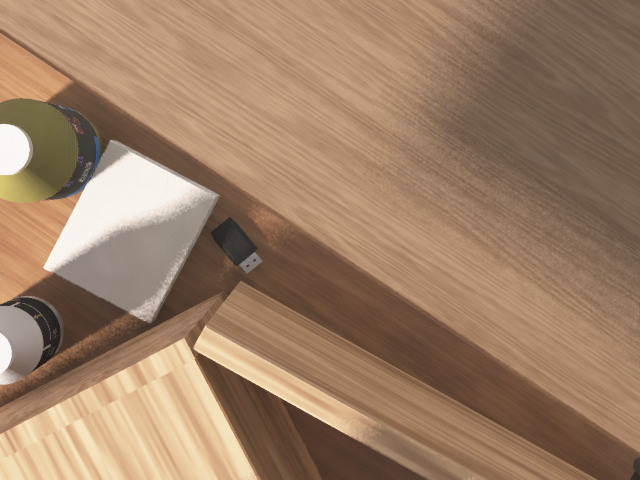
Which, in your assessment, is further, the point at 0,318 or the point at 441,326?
the point at 441,326

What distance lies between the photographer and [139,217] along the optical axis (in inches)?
48.44

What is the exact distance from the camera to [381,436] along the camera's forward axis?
91.2 centimetres

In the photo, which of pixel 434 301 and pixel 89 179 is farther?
pixel 434 301

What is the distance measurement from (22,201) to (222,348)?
26.4 cm

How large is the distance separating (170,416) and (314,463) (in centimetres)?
36.5

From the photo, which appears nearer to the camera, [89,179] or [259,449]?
[259,449]

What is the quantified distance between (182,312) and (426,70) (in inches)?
33.80

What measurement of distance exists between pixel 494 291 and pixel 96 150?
91.8cm

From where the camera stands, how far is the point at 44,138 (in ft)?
3.599

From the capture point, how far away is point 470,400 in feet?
4.168

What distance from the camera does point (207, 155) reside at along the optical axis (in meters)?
2.066

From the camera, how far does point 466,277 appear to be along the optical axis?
2070 millimetres

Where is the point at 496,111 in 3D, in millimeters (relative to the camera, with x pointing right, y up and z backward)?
(202, 147, -2063)

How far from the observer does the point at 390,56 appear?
206.1 centimetres

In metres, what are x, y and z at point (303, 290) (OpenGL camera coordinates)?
(-0.012, -0.035, -1.268)

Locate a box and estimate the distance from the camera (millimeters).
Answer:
(131, 231), 1231 millimeters

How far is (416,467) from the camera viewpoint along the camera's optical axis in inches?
35.93
